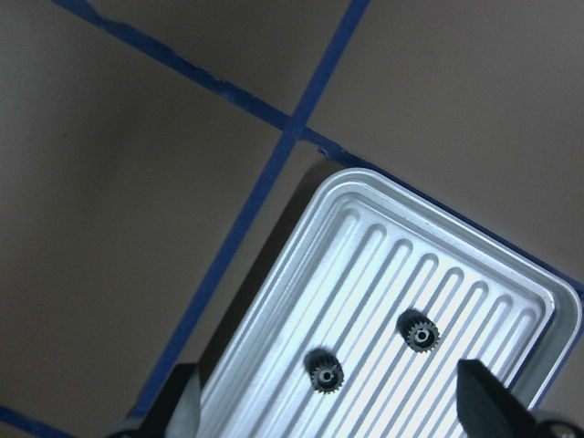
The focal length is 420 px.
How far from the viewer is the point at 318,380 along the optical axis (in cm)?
27.4

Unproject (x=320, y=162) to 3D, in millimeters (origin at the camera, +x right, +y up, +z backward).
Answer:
(17, 35, -263)

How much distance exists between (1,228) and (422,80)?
0.270 m

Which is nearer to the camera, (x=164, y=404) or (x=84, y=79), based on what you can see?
(x=164, y=404)

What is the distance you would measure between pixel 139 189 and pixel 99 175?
2.4cm

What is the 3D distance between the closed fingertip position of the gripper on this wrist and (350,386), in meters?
0.136

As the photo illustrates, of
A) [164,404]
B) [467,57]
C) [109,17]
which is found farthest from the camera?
[467,57]

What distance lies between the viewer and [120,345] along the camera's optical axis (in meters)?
0.266

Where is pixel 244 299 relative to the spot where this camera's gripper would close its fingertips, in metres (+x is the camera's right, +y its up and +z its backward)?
(-0.043, 0.006, -0.109)

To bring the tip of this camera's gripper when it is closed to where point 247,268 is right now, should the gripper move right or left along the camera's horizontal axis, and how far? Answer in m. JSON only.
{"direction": "left", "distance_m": 0.041}

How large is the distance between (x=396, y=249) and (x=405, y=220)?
2.0 centimetres

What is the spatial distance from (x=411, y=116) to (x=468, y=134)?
0.040 m

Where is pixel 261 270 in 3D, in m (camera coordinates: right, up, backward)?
(-0.020, -0.033, -0.268)

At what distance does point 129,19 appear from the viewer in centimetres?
24.3

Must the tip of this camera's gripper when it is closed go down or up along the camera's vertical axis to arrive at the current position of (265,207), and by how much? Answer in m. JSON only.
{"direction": "up", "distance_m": 0.065}

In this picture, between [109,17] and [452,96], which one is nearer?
[109,17]

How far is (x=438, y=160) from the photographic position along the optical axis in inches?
10.65

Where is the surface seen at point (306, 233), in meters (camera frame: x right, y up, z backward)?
(0.008, -0.009, -0.265)

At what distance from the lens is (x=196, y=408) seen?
14.3cm

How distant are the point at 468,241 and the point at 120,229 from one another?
0.220 meters

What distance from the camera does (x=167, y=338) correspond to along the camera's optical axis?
0.879ft

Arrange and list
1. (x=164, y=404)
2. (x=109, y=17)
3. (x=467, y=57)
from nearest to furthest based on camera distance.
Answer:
(x=164, y=404)
(x=109, y=17)
(x=467, y=57)

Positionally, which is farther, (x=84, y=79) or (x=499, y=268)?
(x=499, y=268)

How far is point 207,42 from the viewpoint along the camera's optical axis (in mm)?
248

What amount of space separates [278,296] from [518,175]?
6.88 inches

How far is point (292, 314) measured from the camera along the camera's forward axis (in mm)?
272

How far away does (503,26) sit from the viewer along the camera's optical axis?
0.265m
